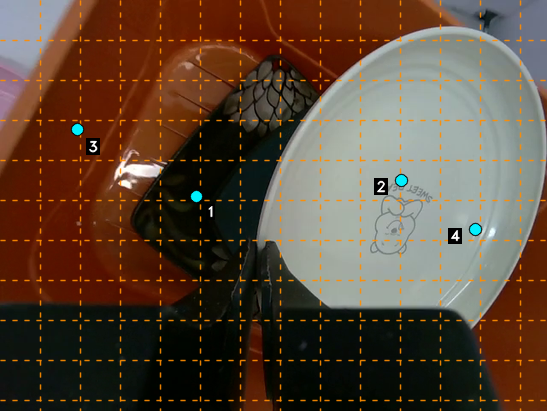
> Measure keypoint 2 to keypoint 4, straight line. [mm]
That's roughly 70 mm.
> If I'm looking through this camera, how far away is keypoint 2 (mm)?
191 mm, roughly.
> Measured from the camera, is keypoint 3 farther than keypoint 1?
No.
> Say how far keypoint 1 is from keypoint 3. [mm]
About 108 mm apart.
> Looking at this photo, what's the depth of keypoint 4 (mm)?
It's roughly 217 mm from the lens.
